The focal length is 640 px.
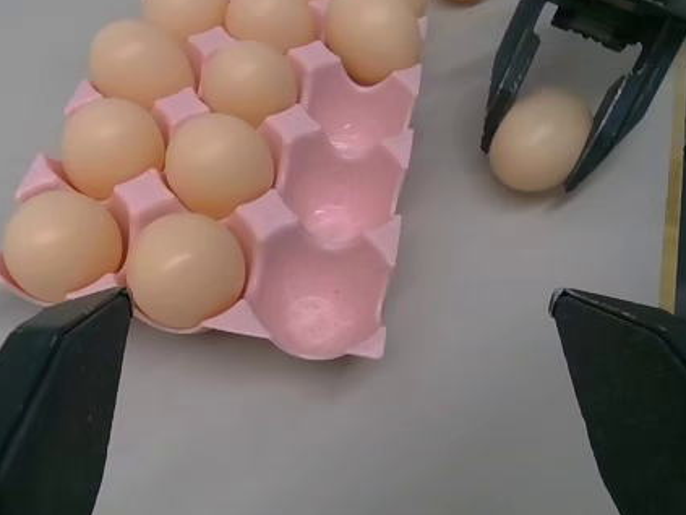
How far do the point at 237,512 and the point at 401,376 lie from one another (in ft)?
0.23

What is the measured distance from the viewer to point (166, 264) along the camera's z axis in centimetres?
19.1

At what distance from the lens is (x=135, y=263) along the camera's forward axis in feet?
0.63

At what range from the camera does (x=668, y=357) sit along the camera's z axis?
7.8 centimetres

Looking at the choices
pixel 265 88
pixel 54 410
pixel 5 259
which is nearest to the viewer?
pixel 54 410

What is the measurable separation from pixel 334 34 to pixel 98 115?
0.11 meters

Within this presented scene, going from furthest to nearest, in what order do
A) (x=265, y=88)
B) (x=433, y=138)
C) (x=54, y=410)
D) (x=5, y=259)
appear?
(x=433, y=138) > (x=265, y=88) > (x=5, y=259) > (x=54, y=410)

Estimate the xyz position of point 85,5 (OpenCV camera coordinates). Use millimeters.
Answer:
(-139, -137, 336)

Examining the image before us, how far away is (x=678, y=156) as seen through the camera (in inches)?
12.34

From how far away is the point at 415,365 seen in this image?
22.4 centimetres

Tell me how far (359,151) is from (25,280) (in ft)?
0.43

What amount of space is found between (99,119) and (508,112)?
168 mm

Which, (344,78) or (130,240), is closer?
(130,240)

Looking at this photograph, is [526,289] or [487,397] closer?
[487,397]

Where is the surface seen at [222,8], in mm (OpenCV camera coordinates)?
(-54, -111, 284)

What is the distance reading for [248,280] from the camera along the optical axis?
0.21 meters

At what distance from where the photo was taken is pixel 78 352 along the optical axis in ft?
0.25

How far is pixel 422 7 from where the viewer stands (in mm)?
317

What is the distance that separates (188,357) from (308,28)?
0.15m

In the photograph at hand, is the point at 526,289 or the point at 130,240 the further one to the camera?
the point at 526,289

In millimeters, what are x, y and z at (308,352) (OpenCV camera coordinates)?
(-11, 31, 210)

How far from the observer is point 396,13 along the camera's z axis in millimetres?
278

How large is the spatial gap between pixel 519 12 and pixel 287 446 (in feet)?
0.67
